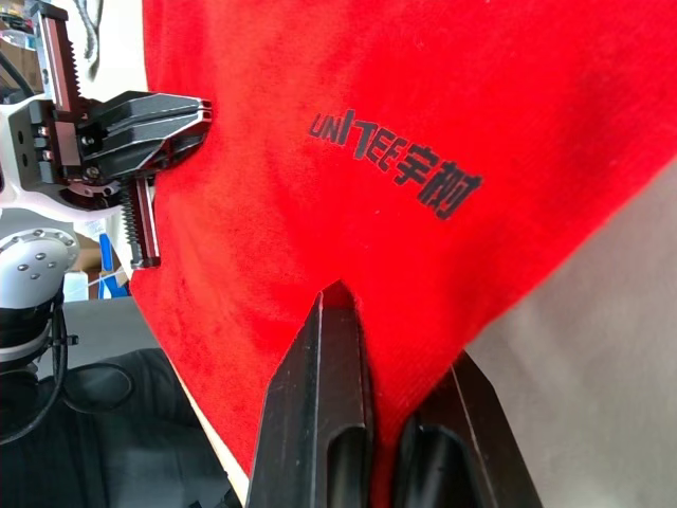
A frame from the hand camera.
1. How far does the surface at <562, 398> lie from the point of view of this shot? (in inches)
3.2in
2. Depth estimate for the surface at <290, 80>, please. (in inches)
4.7in
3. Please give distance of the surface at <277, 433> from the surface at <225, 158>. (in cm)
11.6cm
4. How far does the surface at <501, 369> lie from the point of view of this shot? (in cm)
8.8cm
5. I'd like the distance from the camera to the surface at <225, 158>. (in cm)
15.2cm
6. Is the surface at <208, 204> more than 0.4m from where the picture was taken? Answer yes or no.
no
